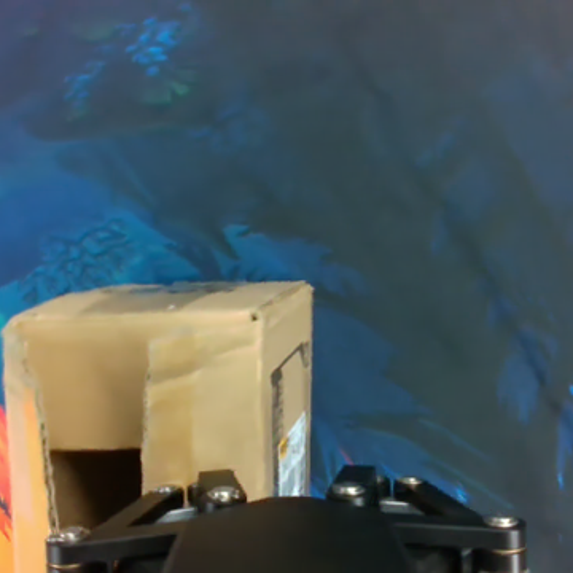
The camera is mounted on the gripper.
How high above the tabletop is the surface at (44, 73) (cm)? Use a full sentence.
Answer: Relative to the tabletop, the height of the surface at (44, 73) is 0.0 cm.
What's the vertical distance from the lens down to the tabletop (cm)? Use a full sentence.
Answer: The lens's height over the tabletop is 42.2 cm.
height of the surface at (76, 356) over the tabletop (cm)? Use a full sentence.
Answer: Relative to the tabletop, the height of the surface at (76, 356) is 15.1 cm.
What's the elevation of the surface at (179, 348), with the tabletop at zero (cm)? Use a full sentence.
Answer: The surface at (179, 348) is 15.5 cm above the tabletop.
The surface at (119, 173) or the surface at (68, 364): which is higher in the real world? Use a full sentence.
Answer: The one that's higher is the surface at (68, 364).
